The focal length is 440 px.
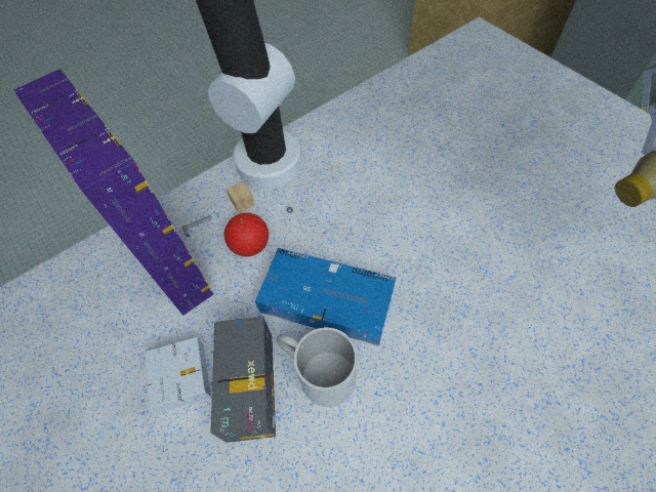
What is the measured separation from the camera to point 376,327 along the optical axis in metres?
0.581

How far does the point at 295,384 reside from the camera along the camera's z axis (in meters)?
0.585

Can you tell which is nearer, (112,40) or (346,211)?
(346,211)

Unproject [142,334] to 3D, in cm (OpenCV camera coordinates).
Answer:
(-26.3, 12.6, 63.1)

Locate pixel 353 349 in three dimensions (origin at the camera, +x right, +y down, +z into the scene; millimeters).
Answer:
(29, 121, 520)

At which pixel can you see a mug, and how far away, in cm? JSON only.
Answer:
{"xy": [324, 365], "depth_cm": 59.3}

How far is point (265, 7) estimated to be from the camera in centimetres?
224.2

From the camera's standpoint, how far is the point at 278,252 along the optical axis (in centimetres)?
64.7

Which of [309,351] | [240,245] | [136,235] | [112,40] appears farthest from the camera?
[112,40]

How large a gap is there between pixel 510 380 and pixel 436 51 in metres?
0.690

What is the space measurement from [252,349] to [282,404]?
3.71 inches

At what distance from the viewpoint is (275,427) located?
0.554 metres

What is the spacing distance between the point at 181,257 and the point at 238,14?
303 millimetres

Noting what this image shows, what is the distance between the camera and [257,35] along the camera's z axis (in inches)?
22.52

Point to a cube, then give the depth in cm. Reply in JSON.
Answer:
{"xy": [241, 197], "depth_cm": 71.4}

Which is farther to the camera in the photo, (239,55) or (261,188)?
(261,188)

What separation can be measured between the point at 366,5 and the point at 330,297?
6.766 feet

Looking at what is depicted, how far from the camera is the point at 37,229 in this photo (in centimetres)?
156.9

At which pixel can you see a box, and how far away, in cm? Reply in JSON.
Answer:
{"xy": [176, 375], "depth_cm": 56.5}

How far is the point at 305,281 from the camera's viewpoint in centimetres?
62.0
